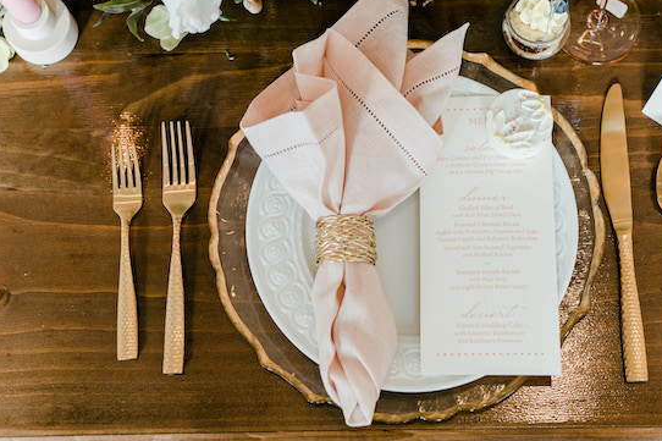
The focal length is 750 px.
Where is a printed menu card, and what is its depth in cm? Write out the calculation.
Location: (486, 254)
Edge pixels: (476, 98), (494, 374)
Apparent size = sqrt((494 - 476)**2 + (374 - 98)**2) = 277 px
Actual size ~ 22.9 cm
Depth = focal length * actual size / apparent size = 750 * 22.9 / 277 = 62.0 cm
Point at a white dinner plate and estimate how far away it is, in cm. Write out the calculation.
Location: (395, 265)
Edge pixels: (250, 273), (575, 251)
Apparent size = sqrt((575 - 250)**2 + (273 - 251)**2) = 326 px
Actual size ~ 27.0 cm
Depth = focal length * actual size / apparent size = 750 * 27.0 / 326 = 62.1 cm
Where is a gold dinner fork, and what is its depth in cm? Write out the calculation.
Location: (177, 209)
Edge pixels: (175, 373), (177, 121)
Apparent size = sqrt((177 - 175)**2 + (373 - 121)**2) = 252 px
Actual size ~ 21.5 cm
Depth = focal length * actual size / apparent size = 750 * 21.5 / 252 = 64.0 cm
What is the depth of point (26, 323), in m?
0.624
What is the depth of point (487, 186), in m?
0.635
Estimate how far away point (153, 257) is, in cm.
63.3
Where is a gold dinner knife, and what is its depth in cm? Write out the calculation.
Location: (622, 227)
Edge pixels: (610, 88), (636, 379)
Apparent size = sqrt((636 - 610)**2 + (379 - 88)**2) = 292 px
Actual size ~ 24.7 cm
Depth = focal length * actual size / apparent size = 750 * 24.7 / 292 = 63.4 cm
